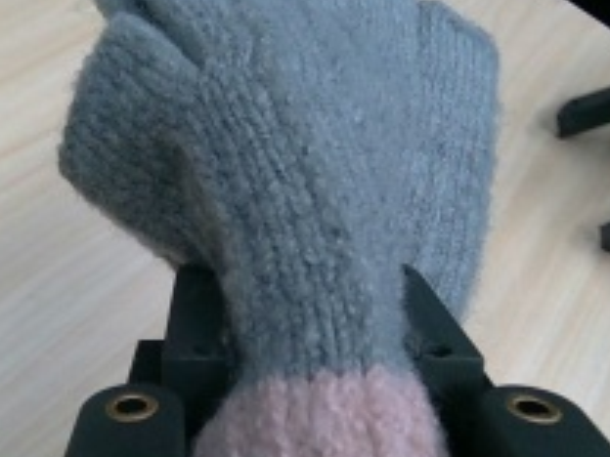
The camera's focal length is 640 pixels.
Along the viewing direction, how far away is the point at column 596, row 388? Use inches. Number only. 11.7
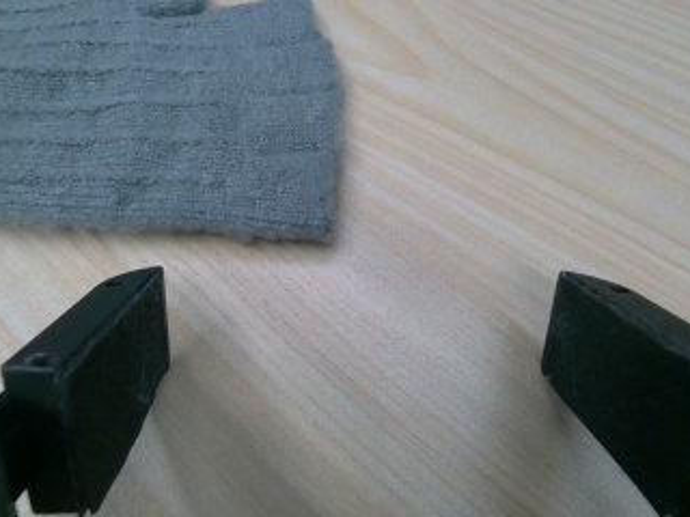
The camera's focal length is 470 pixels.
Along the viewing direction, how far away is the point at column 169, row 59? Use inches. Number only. 5.2
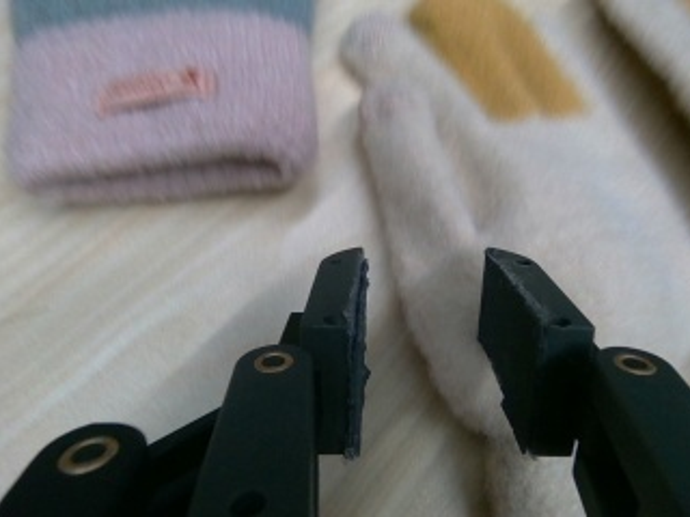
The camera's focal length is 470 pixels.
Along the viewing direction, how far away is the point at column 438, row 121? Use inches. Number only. 5.8
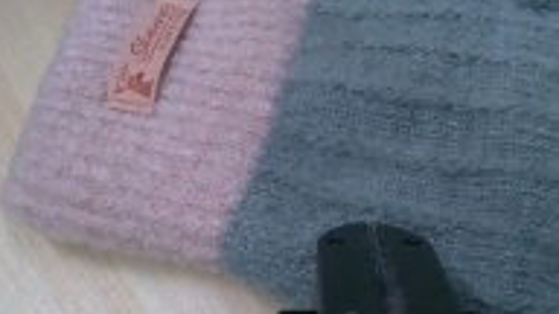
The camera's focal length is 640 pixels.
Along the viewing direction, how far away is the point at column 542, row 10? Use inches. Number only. 5.1
